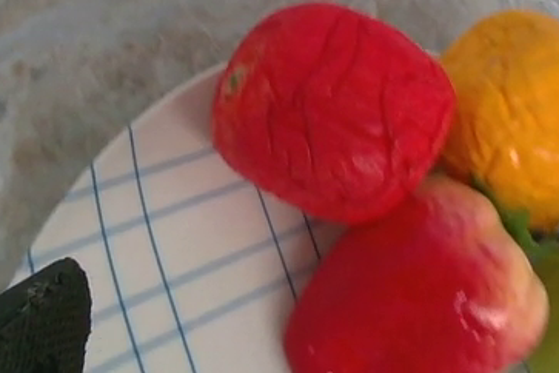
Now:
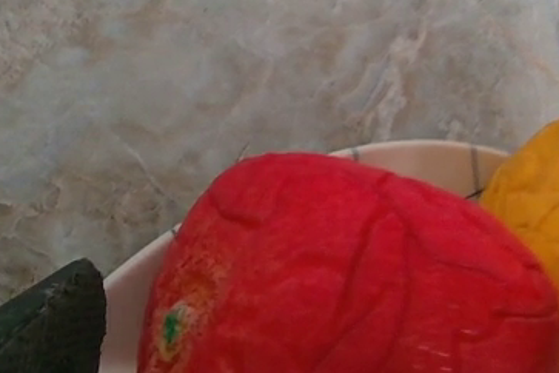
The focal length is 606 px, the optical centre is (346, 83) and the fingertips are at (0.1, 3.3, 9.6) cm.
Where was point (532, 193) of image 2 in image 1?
[455, 61]
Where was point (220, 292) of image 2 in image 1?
[262, 52]
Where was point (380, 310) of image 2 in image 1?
[343, 56]
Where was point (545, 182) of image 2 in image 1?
[462, 53]
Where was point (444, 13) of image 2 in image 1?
out of view
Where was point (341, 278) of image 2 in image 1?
[323, 40]
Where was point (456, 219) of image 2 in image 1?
[387, 29]
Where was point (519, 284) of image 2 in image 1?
[424, 65]
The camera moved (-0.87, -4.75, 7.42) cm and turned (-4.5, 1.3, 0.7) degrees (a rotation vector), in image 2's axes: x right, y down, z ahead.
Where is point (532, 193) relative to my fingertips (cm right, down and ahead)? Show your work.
In image 1: (455, 61)
Lens distortion: small
With the camera's turn undone = (455, 61) rotated by (4.5, -1.3, -0.7) degrees = (441, 12)
Parallax in y = 12 - 193 = -181 px
Pixels from centre = 12 - 83 = -71 px
Depth = (focal length · move down - pixels from centre · move ahead) / parallax = (606 · (-4.75) - (-71) · 7.42) / (-181) = (-2878.5 - (-526.82)) / (-181) = -2351.68 / (-181) = 13.0 cm
Right of the camera = (x - centre x) · depth / focal length = (532 - 346) · 13.0 / 606 = 4.0 cm
Down from the camera = (y - centre y) · depth / focal length = (193 - 83) · 13.0 / 606 = 2.4 cm
Offset = (right, down, depth) - fingertips = (4.0, 2.4, 13.0) - (0.1, 3.3, 9.6) = (3.9, -0.9, 3.4) cm
Would the fingertips close on that exact spot? no
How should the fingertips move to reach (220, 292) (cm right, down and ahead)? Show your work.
In image 1: (262, 52)
Lens distortion: small
With the camera's turn undone = (262, 52) rotated by (4.5, -1.3, -0.7) degrees = (247, 5)
Parallax in y = 5 - 292 = -287 px
Pixels from centre = 5 - 83 = -78 px
Depth = (focal length · move down - pixels from centre · move ahead) / parallax = (606 · (-4.75) - (-78) · 7.42) / (-287) = (-2878.5 - (-578.76)) / (-287) = -2299.74 / (-287) = 8.0 cm
Right of the camera = (x - centre x) · depth / focal length = (220 - 346) · 8.0 / 606 = -1.7 cm
Down from the camera = (y - centre y) · depth / focal length = (292 - 83) · 8.0 / 606 = 2.8 cm
Offset = (right, down, depth) - fingertips = (-1.7, 2.8, 8.0) - (0.1, 3.3, 9.6) = (-1.8, -0.5, -1.6) cm
Would the fingertips close on that exact spot? maybe
